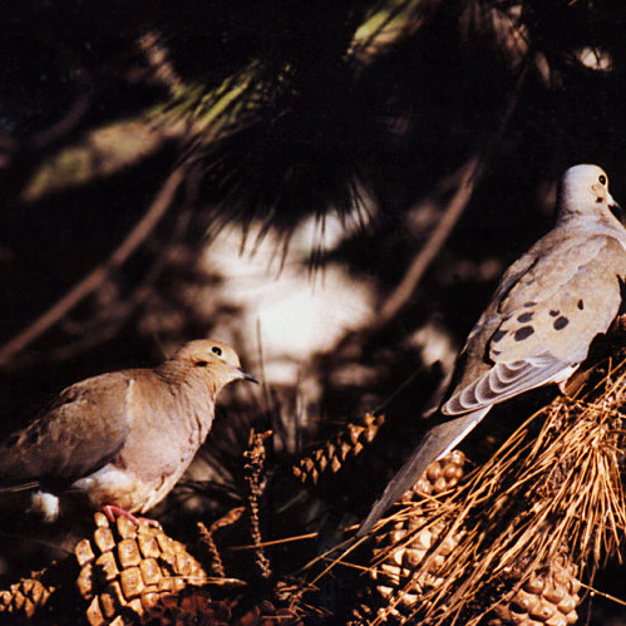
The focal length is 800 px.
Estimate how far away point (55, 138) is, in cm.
54.2
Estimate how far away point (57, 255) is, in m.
0.55
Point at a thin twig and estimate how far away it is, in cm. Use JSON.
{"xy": [256, 494], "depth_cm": 51.3}
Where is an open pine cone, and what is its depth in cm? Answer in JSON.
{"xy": [408, 553], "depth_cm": 47.0}
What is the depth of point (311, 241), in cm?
56.6
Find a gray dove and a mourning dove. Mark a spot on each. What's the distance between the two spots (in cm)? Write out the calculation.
Gray dove: pixel (533, 320), depth ~ 47.4 cm
Mourning dove: pixel (104, 440), depth ~ 49.7 cm
Gap in the image plane ~ 27.2 cm
Depth gap = 49.7 - 47.4 = 2.3 cm
Total distance = sqrt(gap in the image plane**2 + depth gap**2) = sqrt(27.2**2 + 2.3**2) = 27.3 cm
